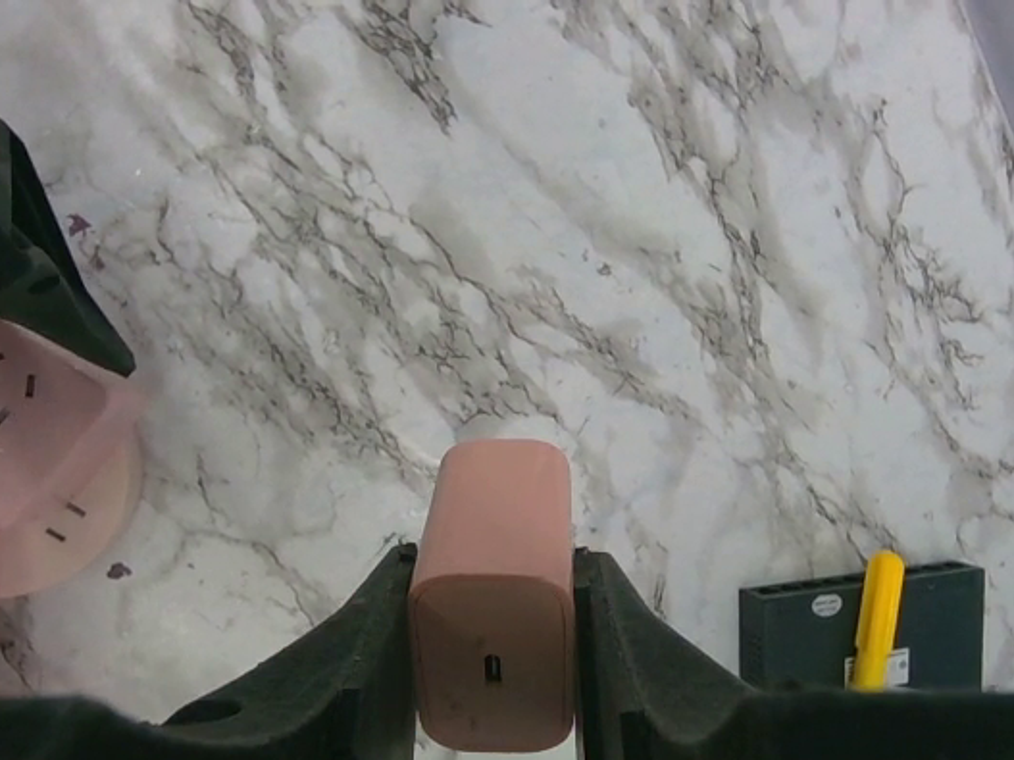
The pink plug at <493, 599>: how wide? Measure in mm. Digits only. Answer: 26
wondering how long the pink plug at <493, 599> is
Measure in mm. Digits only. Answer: 61
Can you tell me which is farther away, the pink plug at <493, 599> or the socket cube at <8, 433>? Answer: socket cube
